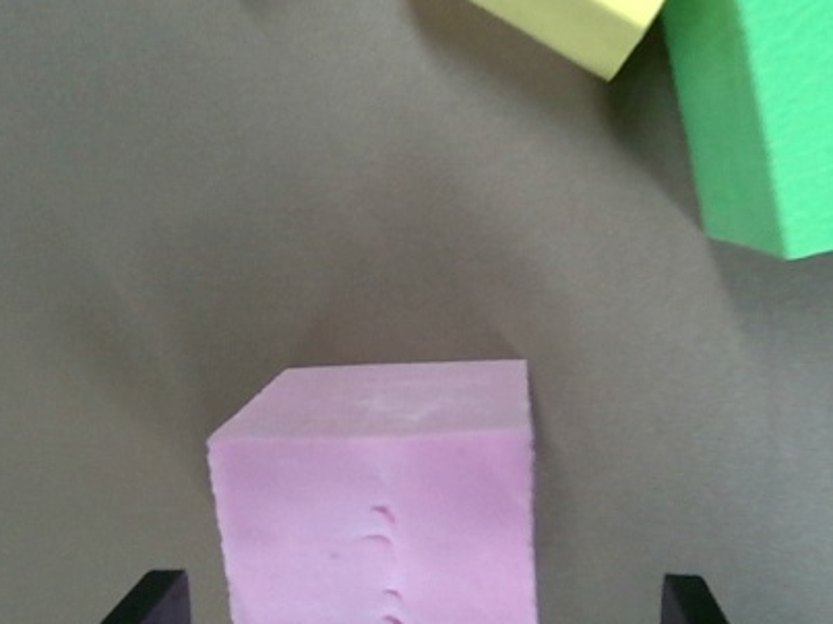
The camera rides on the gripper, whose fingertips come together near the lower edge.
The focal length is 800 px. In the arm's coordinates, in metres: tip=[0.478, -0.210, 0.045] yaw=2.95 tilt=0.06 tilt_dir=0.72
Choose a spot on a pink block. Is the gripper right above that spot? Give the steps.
Pink block: pixel (383, 538)
Spot straight below the gripper: (425, 619)
Error right in the image ~ -0.006 m
Error up in the image ~ 0.021 m
Image right, in the arm's axes = (cos(yaw), sin(yaw)) = (cos(2.95), sin(2.95)) = (-0.982, 0.190)
Image up, in the arm's axes = (-sin(yaw), cos(yaw)) = (-0.190, -0.982)
Move = error right * image right + error up * image up = -0.006 * (-0.982, 0.190) + 0.021 * (-0.190, -0.982) = (0.002, -0.022) m
Target = tip + move = (0.478, -0.210) + (0.002, -0.022) = (0.480, -0.232) m
Distance to move = sqrt(0.002**2 + (-0.022)**2) = 0.022 m
Lined up (within 0.02 m)? 0.022 >= 0.02, so no
